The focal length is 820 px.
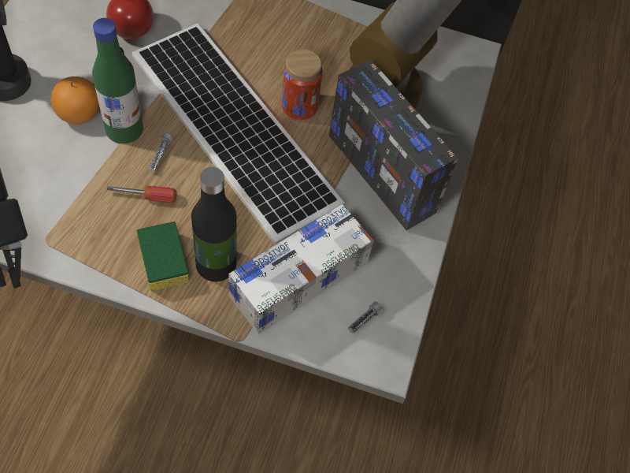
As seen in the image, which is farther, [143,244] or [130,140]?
[130,140]

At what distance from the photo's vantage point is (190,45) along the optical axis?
1.40m

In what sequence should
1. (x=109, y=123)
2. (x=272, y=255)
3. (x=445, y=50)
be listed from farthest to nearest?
(x=445, y=50) > (x=109, y=123) > (x=272, y=255)

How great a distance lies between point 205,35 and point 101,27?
12.48 inches

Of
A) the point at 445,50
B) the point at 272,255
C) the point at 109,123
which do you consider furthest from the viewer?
the point at 445,50

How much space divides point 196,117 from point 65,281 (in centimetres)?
33.6

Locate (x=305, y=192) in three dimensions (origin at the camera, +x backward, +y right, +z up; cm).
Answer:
(-127.6, -1.4, 6.8)

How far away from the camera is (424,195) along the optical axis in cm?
119.6

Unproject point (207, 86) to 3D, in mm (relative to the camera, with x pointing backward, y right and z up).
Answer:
(-1359, -177, 247)

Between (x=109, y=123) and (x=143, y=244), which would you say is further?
(x=109, y=123)

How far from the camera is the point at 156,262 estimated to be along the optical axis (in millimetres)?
1175

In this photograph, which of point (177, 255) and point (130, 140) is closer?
point (177, 255)

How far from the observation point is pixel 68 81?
1280 millimetres

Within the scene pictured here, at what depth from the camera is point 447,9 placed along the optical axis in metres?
1.15

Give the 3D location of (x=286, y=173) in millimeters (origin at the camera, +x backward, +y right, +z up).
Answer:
(-1287, -45, 98)

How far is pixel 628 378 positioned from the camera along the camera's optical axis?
6.482 feet

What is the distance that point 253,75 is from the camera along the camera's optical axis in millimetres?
1401

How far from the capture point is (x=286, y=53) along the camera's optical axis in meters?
1.43

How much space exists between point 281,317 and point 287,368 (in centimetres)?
76.8

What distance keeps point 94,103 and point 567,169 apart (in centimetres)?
142.6

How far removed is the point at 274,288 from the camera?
1.12 metres

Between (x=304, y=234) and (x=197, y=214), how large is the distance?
170 mm

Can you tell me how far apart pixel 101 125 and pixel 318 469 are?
911mm
